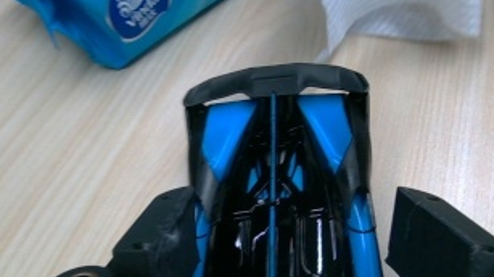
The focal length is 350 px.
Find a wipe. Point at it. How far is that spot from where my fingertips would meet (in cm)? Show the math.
Where the fingertips would meet: at (293, 211), depth ~ 11.4 cm
Wipe: at (409, 16), depth ~ 17.9 cm
Ahead = object depth - fingertip depth = 17.9 - 11.4 = 6.5 cm
Right of the fingertips ~ 6.5 cm
Down from the fingertips ~ -9.6 cm
Total distance = sqrt(ahead**2 + right**2 + down**2) = sqrt(6.5**2 + 6.5**2 + (-9.6)**2) = 13.3 cm
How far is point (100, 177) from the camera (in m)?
0.162
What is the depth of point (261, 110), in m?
0.128
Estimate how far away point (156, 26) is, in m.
0.187
